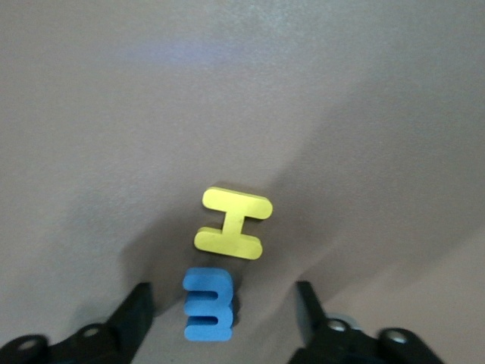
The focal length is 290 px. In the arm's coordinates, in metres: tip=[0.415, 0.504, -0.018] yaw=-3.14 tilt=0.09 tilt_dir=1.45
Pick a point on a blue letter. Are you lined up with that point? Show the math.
Blue letter: pixel (210, 306)
Spot straight below the gripper: (224, 290)
Error right in the image ≈ -0.006 m
Error up in the image ≈ 0.003 m
Image right, in the arm's axes = (cos(yaw), sin(yaw)) = (cos(-3.14), sin(-3.14)) = (-1.000, -0.002)
Image up, in the arm's axes = (-sin(yaw), cos(yaw)) = (0.002, -1.000)
Move = error right × image right + error up × image up = -0.006 × (-1.000, -0.002) + 0.003 × (0.002, -1.000) = (0.006, -0.003) m
Target = tip + move = (0.415, 0.504) + (0.006, -0.003) = (0.421, 0.501) m
Distance to move = √(0.006² + (-0.003)²) = 0.007 m
Lined up (within 0.02 m)? 0.007 < 0.02, so yes
